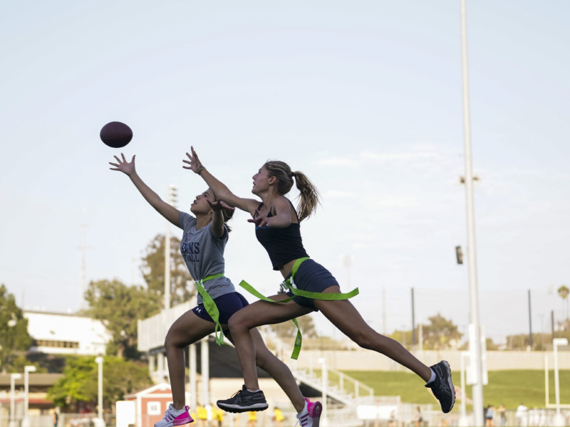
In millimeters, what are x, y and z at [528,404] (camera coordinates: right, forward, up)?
(17672, 65844, -13903)

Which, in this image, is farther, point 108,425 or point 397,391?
point 397,391

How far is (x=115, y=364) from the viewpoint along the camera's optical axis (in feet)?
201

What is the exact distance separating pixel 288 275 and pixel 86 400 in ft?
183

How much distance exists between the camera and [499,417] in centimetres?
4448

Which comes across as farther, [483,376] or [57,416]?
[57,416]

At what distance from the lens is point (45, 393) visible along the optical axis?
72597mm

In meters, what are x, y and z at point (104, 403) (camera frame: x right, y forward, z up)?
(-12.06, 59.71, -12.73)

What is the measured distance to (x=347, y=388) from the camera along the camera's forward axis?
2384 inches

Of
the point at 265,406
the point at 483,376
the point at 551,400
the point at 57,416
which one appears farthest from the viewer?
the point at 551,400

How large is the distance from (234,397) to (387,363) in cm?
7340

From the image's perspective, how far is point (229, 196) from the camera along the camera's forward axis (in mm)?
7490

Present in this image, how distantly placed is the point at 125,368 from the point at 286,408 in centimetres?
1321

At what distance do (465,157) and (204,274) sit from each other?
20042 mm

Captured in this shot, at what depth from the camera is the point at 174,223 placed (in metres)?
8.64

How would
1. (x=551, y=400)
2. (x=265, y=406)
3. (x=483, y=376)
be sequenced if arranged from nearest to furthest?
(x=265, y=406), (x=483, y=376), (x=551, y=400)

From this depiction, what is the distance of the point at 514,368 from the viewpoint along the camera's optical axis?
78412mm

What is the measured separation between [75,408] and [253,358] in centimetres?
5995

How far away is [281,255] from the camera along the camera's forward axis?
7.35 meters

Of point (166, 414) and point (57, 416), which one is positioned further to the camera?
point (57, 416)

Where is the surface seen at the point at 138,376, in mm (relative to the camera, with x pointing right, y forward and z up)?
(-9850, 60212, -10955)

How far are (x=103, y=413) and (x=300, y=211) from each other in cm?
4613

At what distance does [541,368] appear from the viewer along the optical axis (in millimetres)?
78478
